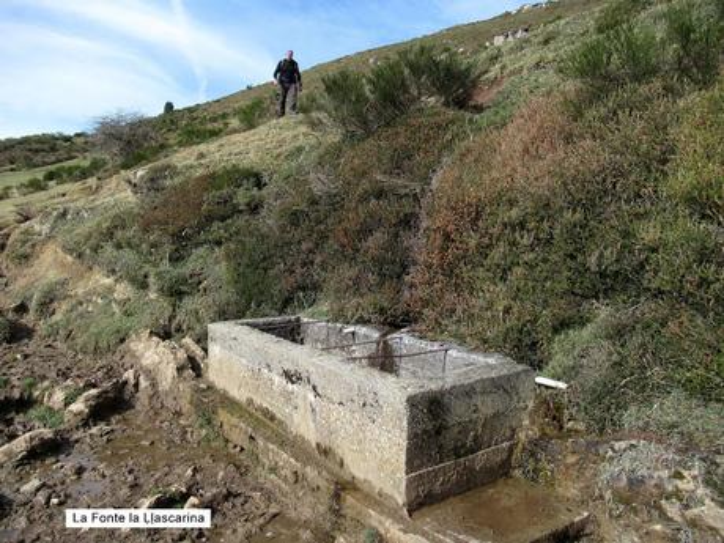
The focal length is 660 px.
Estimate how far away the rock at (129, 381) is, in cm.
841.8
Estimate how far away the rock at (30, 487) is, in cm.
591.0
